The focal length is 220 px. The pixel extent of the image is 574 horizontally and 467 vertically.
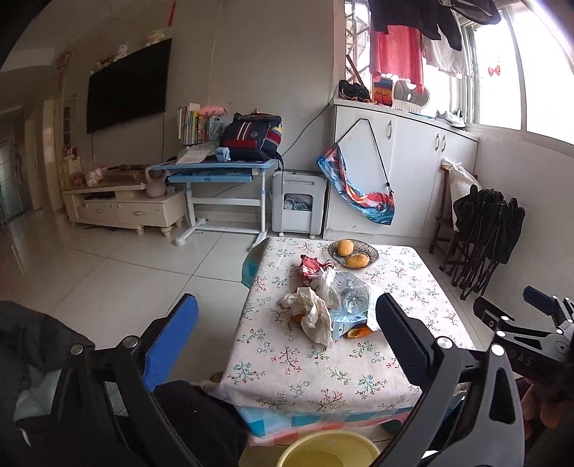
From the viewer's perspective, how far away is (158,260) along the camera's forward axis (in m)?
1.277

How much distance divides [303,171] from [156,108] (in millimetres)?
1368

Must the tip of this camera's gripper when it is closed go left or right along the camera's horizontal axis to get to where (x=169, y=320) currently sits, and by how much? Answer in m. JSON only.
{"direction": "left", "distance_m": 0.051}

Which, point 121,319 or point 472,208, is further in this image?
point 472,208

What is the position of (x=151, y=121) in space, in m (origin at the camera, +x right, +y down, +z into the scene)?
(-1.177, -0.982, 1.500)

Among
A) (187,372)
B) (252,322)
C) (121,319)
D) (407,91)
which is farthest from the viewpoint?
(407,91)

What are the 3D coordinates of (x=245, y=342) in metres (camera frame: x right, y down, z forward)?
(-0.070, 0.193, 0.354)

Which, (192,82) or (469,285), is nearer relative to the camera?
(469,285)

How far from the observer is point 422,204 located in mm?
1420

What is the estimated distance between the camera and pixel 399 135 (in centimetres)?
123.2

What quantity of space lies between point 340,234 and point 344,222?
0.103 metres

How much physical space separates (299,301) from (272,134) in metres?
1.084

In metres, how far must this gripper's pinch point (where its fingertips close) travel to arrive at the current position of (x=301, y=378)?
0.253

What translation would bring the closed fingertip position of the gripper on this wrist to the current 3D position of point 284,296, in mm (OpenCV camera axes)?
(-2, 103, 339)

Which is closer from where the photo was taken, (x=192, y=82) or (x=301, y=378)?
(x=301, y=378)

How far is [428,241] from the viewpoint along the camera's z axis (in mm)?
1540

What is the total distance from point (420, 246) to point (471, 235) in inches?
22.25

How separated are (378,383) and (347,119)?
1378 mm

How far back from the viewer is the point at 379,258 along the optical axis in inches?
24.60

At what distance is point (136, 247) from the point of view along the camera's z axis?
1.390 meters

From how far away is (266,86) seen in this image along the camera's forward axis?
1.364 m

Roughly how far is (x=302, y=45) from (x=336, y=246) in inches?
59.93

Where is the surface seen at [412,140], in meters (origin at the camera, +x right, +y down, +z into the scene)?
(0.861, -0.627, 1.233)

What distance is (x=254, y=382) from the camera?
281 mm

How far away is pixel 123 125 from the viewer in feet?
4.945

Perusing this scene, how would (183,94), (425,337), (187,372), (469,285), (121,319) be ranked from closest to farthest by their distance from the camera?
(425,337) → (187,372) → (121,319) → (469,285) → (183,94)

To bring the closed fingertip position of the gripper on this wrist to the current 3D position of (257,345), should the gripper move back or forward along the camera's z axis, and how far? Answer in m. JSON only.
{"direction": "forward", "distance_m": 0.219}
